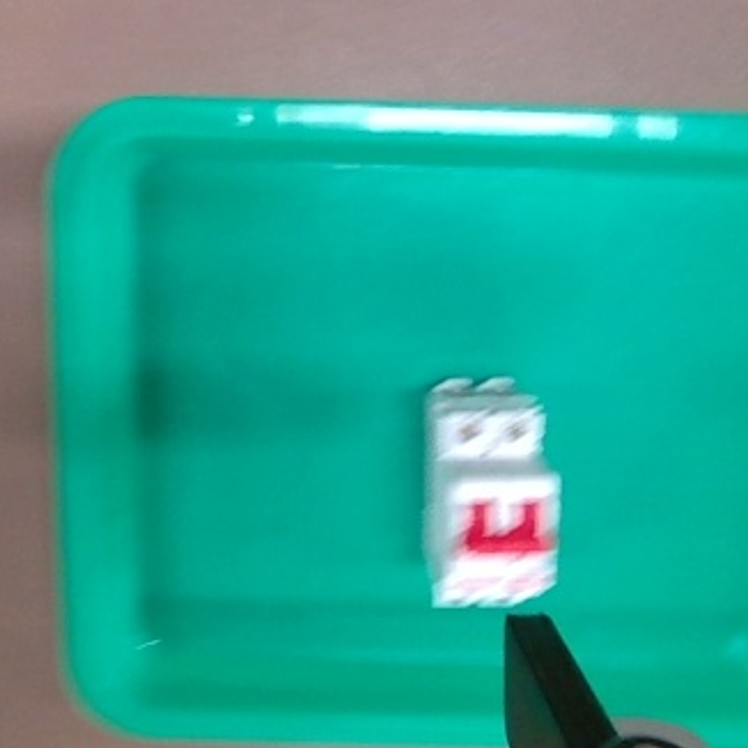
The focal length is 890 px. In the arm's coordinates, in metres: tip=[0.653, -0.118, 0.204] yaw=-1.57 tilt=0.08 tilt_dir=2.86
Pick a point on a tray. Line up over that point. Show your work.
Tray: at (248, 329)
Where the gripper would land: (281, 359)
Error right in the picture ≈ -0.013 m
Error up in the picture ≈ 0.013 m
Picture right, in the arm's axes = (cos(yaw), sin(yaw)) = (cos(-1.57), sin(-1.57)) = (0.001, -1.000)
Picture up, in the arm's axes = (-sin(yaw), cos(yaw)) = (1.000, 0.001)
Move = error right × picture right + error up × picture up = -0.013 × (0.001, -1.000) + 0.013 × (1.000, 0.001) = (0.013, 0.013) m
Goal = tip + move = (0.653, -0.118) + (0.013, 0.013) = (0.666, -0.105) m
Distance to move = √(0.013² + 0.013²) = 0.018 m
Lined up already (within 0.02 m)? 0.018 < 0.02, so yes
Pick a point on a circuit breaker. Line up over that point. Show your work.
Circuit breaker: at (492, 496)
Where the gripper would land: (281, 359)
Error right in the picture ≈ 0.075 m
Error up in the picture ≈ -0.034 m
Picture right, in the arm's axes = (cos(yaw), sin(yaw)) = (cos(-1.57), sin(-1.57)) = (0.001, -1.000)
Picture up, in the arm's axes = (-sin(yaw), cos(yaw)) = (1.000, 0.001)
Move = error right × picture right + error up × picture up = 0.075 × (0.001, -1.000) + (-0.034) × (1.000, 0.001) = (-0.034, -0.075) m
Goal = tip + move = (0.653, -0.118) + (-0.034, -0.075) = (0.619, -0.193) m
Distance to move = √((-0.034)² + (-0.075)²) = 0.082 m
Lined up already (within 0.02 m)? 0.082 ≥ 0.02, so no
